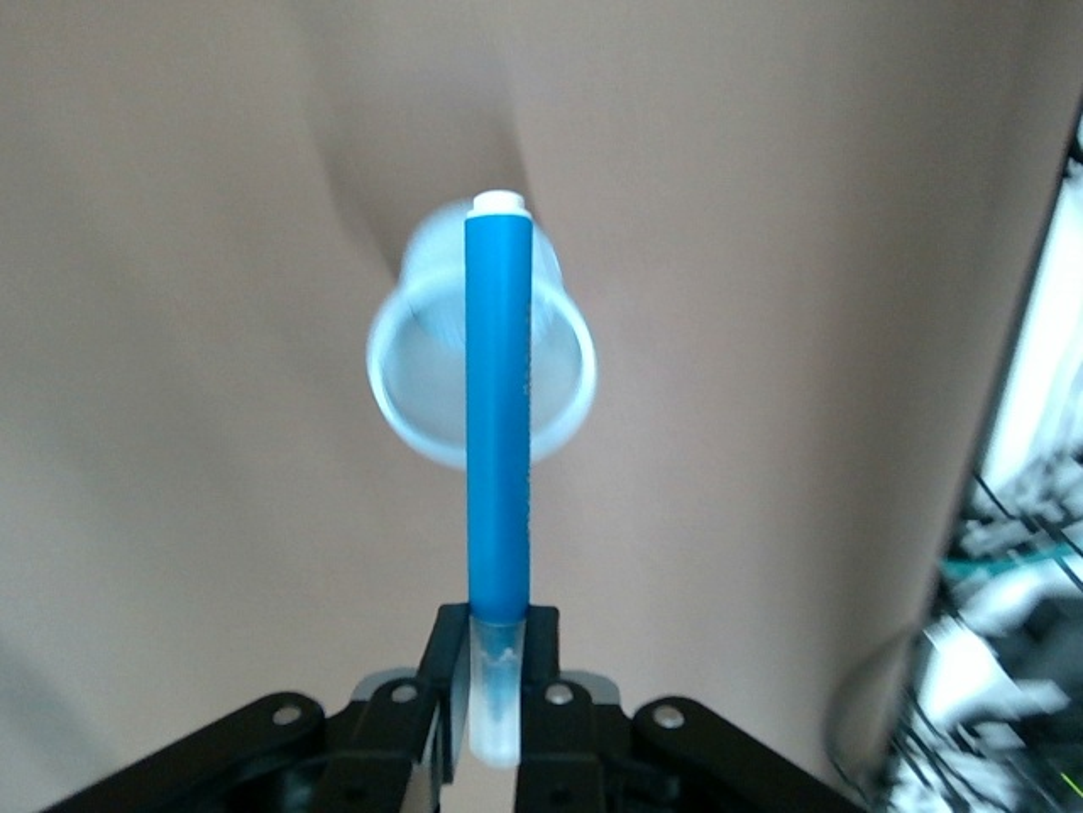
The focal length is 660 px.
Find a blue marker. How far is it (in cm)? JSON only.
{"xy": [498, 221], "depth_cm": 12.9}
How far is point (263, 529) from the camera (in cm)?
41.1
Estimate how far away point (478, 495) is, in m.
0.142
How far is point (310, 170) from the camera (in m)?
0.300
